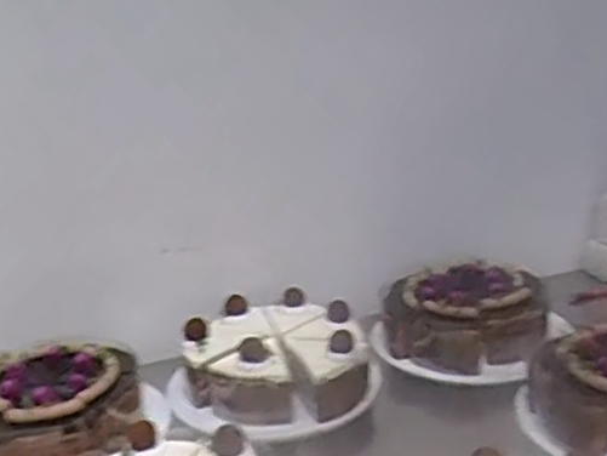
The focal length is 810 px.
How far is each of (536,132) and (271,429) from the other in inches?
16.53

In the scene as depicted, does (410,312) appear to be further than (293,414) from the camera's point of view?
Yes

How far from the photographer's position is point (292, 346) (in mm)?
771

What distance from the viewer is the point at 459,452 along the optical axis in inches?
33.95

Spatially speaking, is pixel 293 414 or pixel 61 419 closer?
pixel 61 419

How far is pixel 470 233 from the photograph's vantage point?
3.593 ft

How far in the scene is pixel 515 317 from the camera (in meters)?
0.81

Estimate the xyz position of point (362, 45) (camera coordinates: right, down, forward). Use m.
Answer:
(0.065, -0.200, 0.893)

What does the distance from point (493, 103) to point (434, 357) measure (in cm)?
27.2

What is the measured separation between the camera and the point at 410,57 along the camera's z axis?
0.87m

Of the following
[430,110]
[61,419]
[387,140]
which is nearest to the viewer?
[61,419]

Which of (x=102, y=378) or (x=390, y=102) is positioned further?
(x=390, y=102)

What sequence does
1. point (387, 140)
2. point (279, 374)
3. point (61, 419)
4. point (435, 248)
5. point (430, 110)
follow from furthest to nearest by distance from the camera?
1. point (435, 248)
2. point (387, 140)
3. point (430, 110)
4. point (279, 374)
5. point (61, 419)

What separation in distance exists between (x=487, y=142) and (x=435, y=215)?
0.19 meters

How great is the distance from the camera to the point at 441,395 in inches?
34.51

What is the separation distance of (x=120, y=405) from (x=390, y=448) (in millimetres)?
311

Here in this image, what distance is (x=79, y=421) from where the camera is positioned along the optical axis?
2.207 feet

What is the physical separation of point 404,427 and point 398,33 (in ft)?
1.37

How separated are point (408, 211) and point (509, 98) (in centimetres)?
30.3

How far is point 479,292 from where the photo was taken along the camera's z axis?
2.708ft

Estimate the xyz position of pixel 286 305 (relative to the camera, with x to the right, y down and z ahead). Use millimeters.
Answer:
(-17, 79, 835)

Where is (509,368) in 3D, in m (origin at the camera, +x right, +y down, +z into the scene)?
(0.201, 0.136, 0.796)

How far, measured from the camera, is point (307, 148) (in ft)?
3.61
